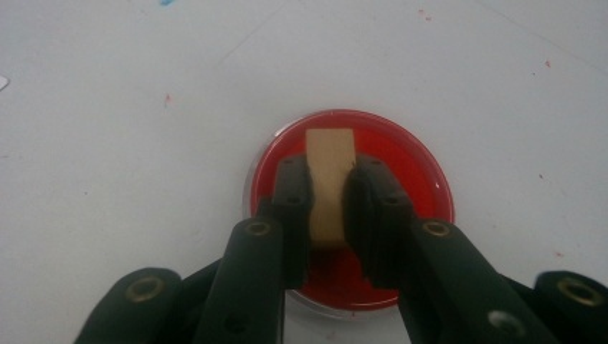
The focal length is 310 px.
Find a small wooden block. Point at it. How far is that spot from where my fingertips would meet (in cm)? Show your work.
Where the fingertips would meet: at (328, 190), depth ≈ 11.2 cm
Small wooden block: at (330, 142), depth ≈ 9.6 cm
Forward = object depth - fingertip depth = 9.6 - 11.2 = -1.6 cm
Right of the fingertips ≈ -0.1 cm
Down from the fingertips ≈ -1.6 cm
Straight-line distance = √(forward² + right² + down²) = √((-1.6)² + (-0.1)² + (-1.6)²) = 2.3 cm
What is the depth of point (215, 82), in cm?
14.3
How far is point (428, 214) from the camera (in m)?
0.117
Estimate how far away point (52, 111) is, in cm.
12.9
